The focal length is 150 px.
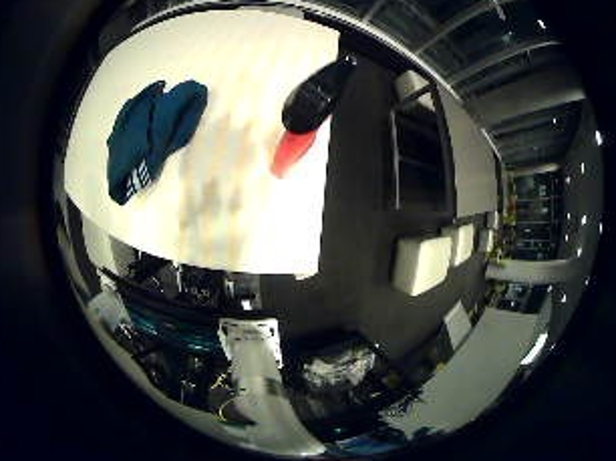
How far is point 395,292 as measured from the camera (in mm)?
1468

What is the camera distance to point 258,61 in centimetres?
25.6

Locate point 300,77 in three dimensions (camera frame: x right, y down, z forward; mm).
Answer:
(-38, -439, 299)

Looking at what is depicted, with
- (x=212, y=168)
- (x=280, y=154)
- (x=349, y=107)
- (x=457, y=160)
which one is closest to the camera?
(x=280, y=154)

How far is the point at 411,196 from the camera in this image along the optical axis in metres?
1.30

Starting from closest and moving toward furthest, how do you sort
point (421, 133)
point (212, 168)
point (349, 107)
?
point (212, 168) → point (349, 107) → point (421, 133)

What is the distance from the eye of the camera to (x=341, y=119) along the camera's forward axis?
0.97m

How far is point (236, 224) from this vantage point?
338 mm

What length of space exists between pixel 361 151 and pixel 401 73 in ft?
5.06

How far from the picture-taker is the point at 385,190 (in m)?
1.20

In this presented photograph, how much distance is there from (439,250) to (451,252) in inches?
24.44

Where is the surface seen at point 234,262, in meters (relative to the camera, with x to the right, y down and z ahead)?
(-0.172, 0.082, 0.351)

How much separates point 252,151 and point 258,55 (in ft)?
1.11

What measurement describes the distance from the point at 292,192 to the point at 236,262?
0.21 meters

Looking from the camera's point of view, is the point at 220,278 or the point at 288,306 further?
the point at 288,306

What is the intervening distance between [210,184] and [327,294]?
1.17 m

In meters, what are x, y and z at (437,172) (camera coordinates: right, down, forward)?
(1.641, -0.639, 1.389)

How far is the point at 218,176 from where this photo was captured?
0.31 m

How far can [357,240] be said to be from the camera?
1.21 metres

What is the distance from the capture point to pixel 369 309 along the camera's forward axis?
4.572 feet

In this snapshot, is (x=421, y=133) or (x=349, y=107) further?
(x=421, y=133)

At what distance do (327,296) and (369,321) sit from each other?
646mm

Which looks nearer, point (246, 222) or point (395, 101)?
point (246, 222)
